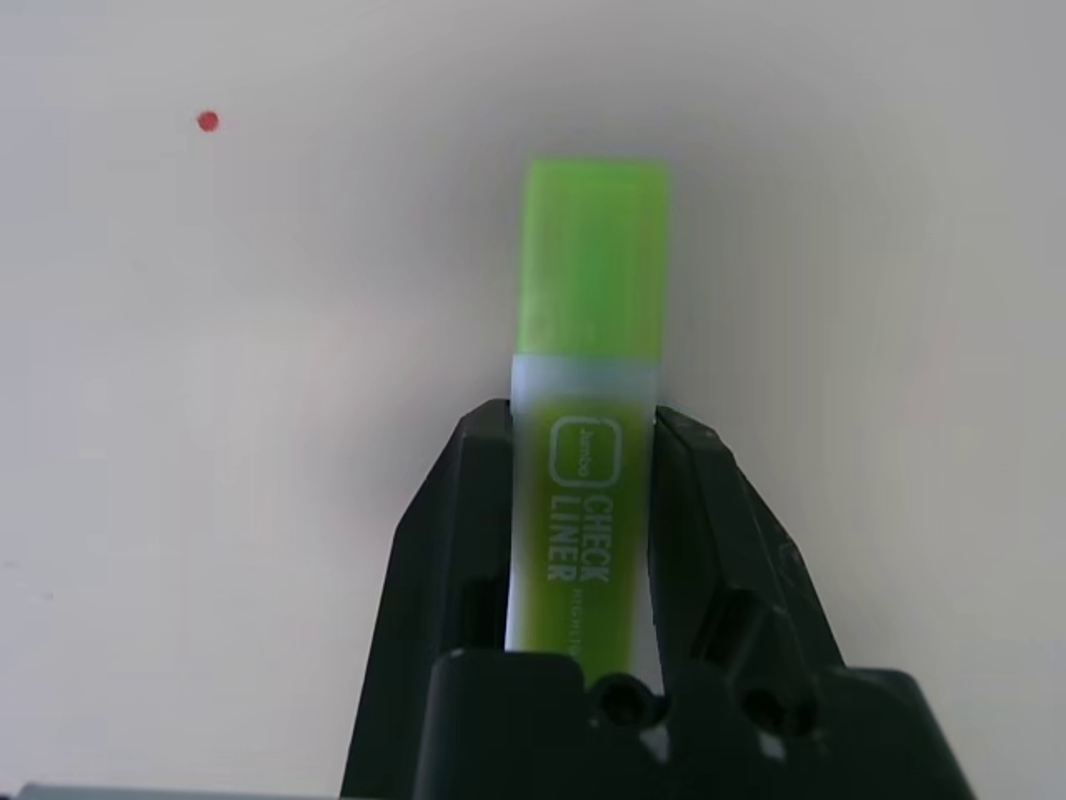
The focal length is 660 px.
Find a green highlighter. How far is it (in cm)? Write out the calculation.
Pixel: (593, 225)
Opposite edges: (511, 414), (652, 424)
Size in the image = sqrt((652 - 511)**2 + (424 - 414)**2) = 141 px
Real size ~ 2.3 cm
Depth = focal length * real size / size in the image = 660 * 2.3 / 141 = 10.8 cm
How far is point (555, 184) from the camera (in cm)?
10.6
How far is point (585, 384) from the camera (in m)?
0.107
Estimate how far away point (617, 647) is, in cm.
11.0
